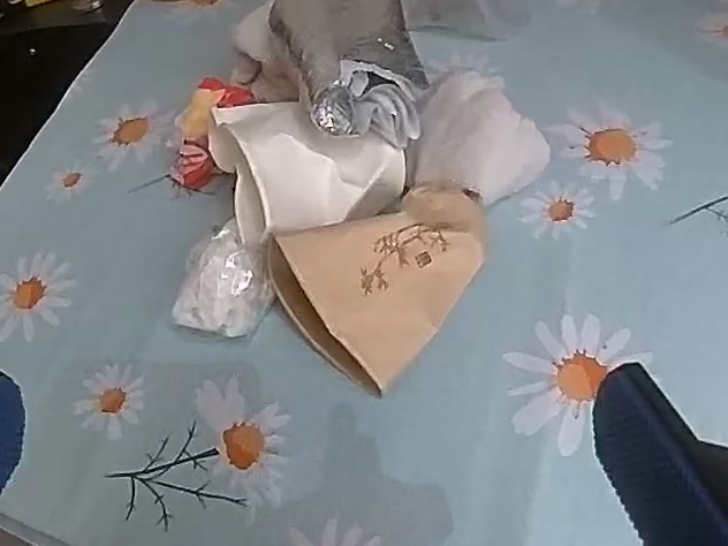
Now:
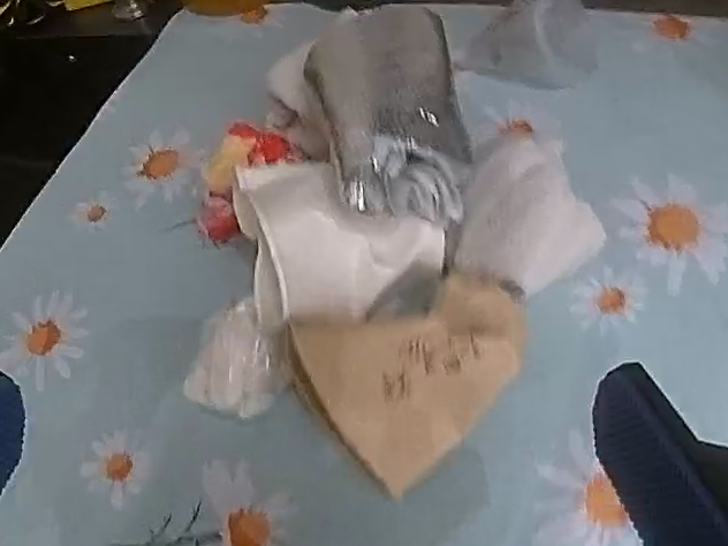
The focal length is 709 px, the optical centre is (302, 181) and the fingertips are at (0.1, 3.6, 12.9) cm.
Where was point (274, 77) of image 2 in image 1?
[240, 32]
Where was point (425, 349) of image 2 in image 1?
[398, 243]
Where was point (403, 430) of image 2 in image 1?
[384, 324]
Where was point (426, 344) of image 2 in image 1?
[398, 239]
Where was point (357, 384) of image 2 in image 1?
[338, 281]
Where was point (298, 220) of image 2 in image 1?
[274, 144]
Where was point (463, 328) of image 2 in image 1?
[431, 224]
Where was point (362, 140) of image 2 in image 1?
[329, 66]
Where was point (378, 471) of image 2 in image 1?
[363, 365]
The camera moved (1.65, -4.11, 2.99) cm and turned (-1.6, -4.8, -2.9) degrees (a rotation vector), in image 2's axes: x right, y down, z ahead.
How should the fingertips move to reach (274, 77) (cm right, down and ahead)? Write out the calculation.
Match in image 1: (240, 32)
Lens distortion: small
With the camera's turn undone = (240, 32) rotated by (1.6, 4.8, 2.9) degrees = (307, 10)
Disparity in y = 10 - 77 = -67 px
Pixels from centre = 10 - 181 = -171 px
Depth = (focal length · move down - pixels from centre · move ahead) / disparity = (709 · (-4.11) - (-171) · 2.99) / (-67) = (-2913.99 - (-511.29)) / (-67) = -2402.7 / (-67) = 35.9 cm
Right of the camera = (x - centre x) · depth / focal length = (274 - 302) · 35.9 / 709 = -1.4 cm
Down from the camera = (y - centre y) · depth / focal length = (77 - 181) · 35.9 / 709 = -5.3 cm
From the fingertips = (right, down, depth) - fingertips = (-1.4, -5.3, 35.9) - (0.1, 3.6, 12.9) = (-1.5, -8.9, 23.0) cm
Between the fingers? no
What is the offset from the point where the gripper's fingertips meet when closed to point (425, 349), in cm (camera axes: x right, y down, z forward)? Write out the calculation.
Match in image 1: (398, 243)
Lens distortion: small
With the camera's turn undone = (398, 243) rotated by (1.6, 4.8, 2.9) degrees = (456, 230)
Disparity in y = 230 - 349 = -119 px
Pixels from centre = 230 - 181 = 49 px
Depth = (focal length · move down - pixels from centre · move ahead) / disparity = (709 · (-4.11) - 49 · 2.99) / (-119) = (-2913.99 - 146.51) / (-119) = -3060.5 / (-119) = 25.7 cm
Right of the camera ≈ 4.6 cm
Down from the camera ≈ 6.3 cm
From the fingertips = (right, down, depth) - fingertips = (4.6, 6.3, 25.7) - (0.1, 3.6, 12.9) = (4.5, 2.7, 12.8) cm
Between the fingers? no
